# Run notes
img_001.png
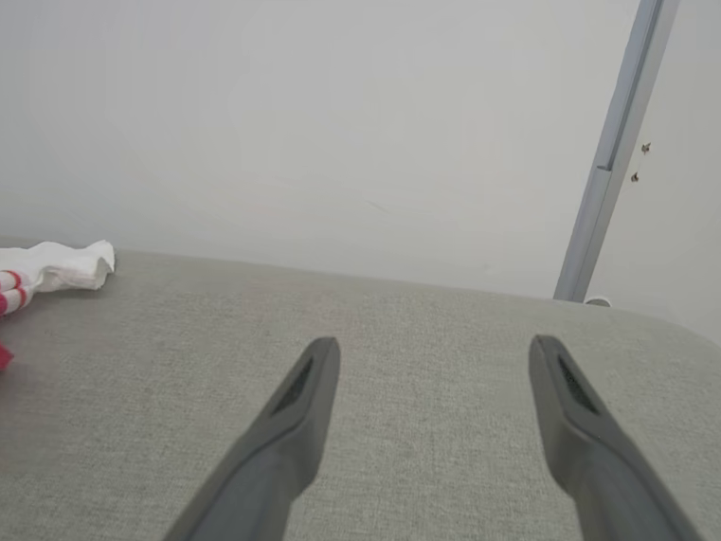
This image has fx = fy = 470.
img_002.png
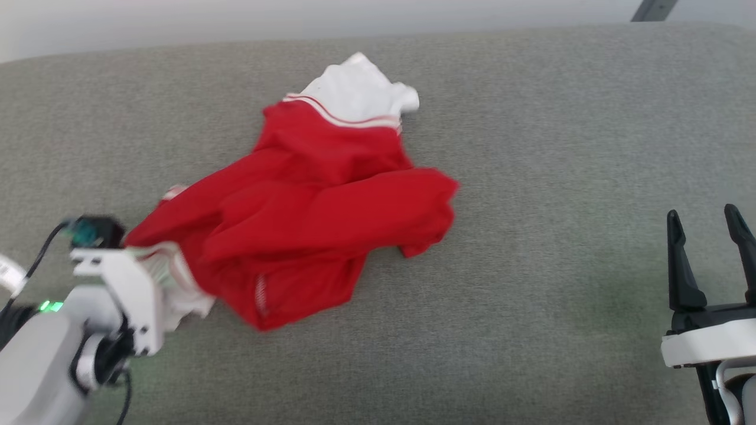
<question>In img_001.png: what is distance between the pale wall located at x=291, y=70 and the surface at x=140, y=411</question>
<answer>38.4 centimetres</answer>
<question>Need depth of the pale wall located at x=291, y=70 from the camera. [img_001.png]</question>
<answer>51.2 centimetres</answer>
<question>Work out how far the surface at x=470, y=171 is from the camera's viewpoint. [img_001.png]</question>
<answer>53.9 centimetres</answer>
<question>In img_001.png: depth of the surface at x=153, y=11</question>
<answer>49.9 centimetres</answer>
